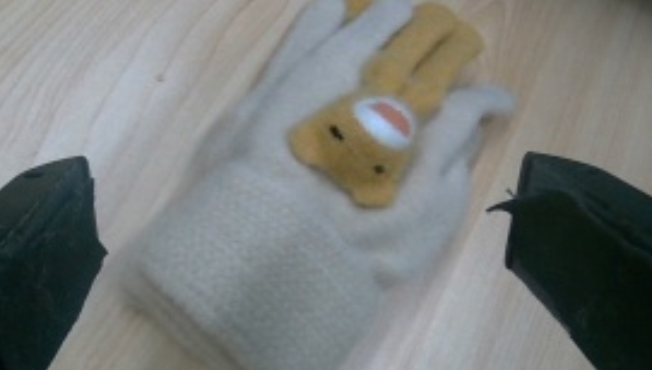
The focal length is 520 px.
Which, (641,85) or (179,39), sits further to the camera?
(641,85)

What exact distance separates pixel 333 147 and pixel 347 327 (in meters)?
0.060

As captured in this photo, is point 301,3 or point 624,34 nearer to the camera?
point 301,3

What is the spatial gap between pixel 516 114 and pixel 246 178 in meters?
0.163

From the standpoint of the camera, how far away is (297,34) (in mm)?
238

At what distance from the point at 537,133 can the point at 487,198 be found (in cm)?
5.3

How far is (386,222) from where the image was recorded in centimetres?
17.9

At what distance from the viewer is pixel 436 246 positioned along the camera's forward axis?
0.643 feet

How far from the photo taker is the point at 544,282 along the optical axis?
0.092 metres

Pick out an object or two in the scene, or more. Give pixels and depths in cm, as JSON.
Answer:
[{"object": "glove", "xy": [275, 289], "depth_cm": 16.6}]

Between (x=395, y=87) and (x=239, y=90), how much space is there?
70mm

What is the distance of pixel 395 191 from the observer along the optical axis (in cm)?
18.4

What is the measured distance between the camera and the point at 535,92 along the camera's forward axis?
0.287 m

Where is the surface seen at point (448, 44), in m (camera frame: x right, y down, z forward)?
(0.055, -0.065, 0.247)

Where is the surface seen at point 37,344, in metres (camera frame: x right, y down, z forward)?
(-0.043, 0.024, 0.072)

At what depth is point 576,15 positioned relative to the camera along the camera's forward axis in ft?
1.072

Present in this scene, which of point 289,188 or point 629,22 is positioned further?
point 629,22

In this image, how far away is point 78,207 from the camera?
0.085m
